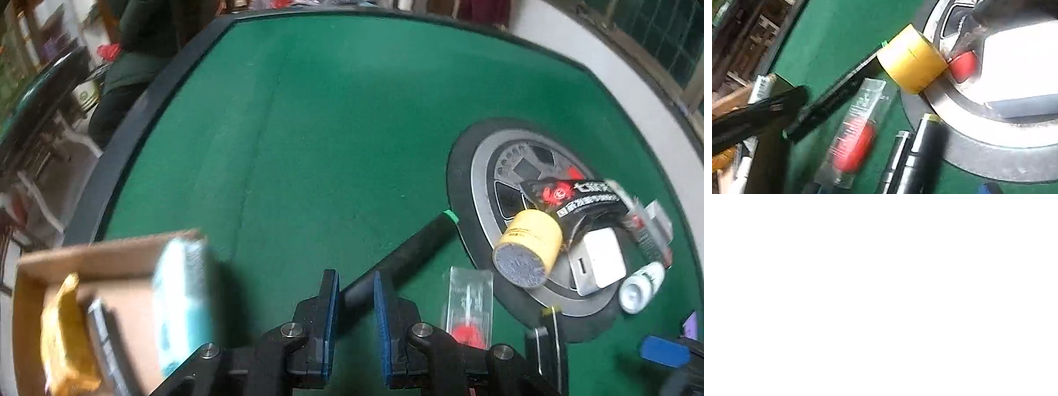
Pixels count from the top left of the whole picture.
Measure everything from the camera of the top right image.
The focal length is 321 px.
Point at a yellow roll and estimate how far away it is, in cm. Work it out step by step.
Pixel: (912, 59)
Endpoints: (892, 38), (930, 83)
Span in pixels = √((930 − 892)² + (83 − 38)²) = 59 px
Physical span ≈ 3.8 cm
Depth = focal length × physical span ÷ span in pixels = 321 × 3.8 ÷ 59 = 20.7 cm
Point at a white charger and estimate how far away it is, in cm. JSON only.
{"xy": [1025, 72], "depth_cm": 14.7}
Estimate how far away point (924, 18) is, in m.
0.266
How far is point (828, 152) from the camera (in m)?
0.258
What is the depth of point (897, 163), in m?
0.187
